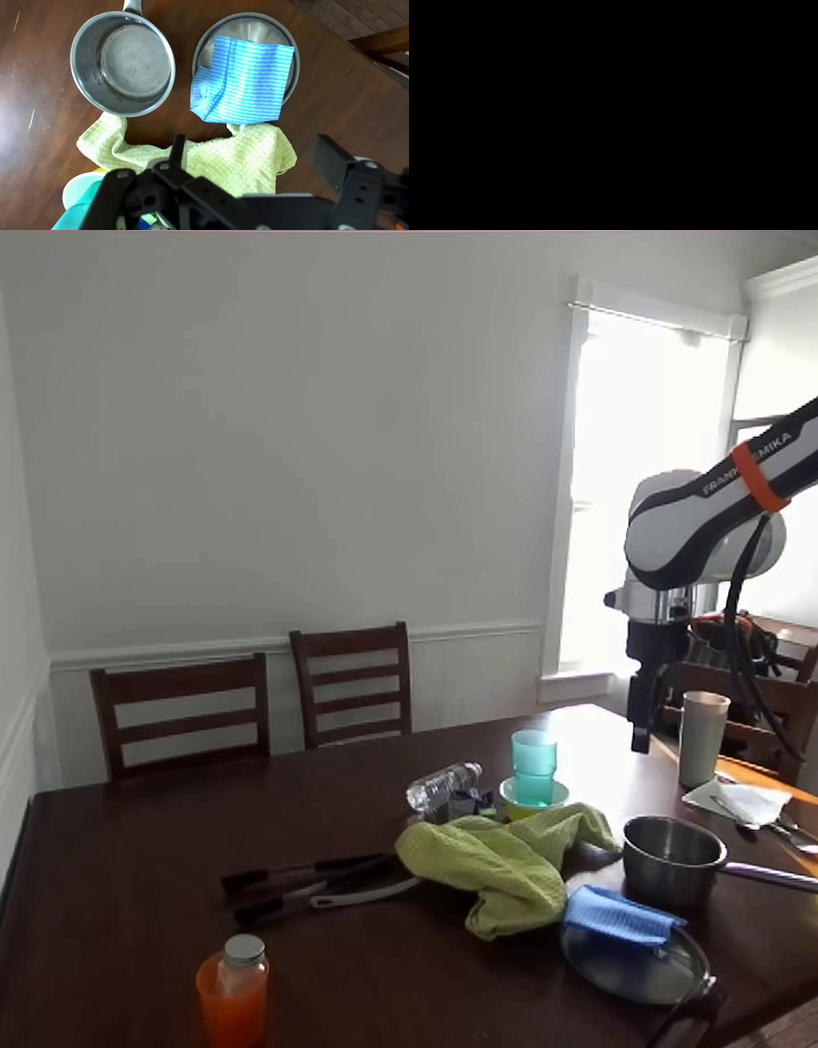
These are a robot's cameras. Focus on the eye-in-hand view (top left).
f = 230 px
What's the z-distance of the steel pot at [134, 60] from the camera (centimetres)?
Roughly 41.8 centimetres.
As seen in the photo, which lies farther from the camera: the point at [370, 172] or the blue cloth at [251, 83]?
The blue cloth at [251, 83].
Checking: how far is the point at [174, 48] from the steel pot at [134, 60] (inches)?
Roughly 3.0 inches.
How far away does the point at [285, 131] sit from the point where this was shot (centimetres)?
Roughly 46.5 centimetres.
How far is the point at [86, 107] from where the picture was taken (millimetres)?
Roughly 451 millimetres.
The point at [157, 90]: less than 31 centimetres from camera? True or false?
False.
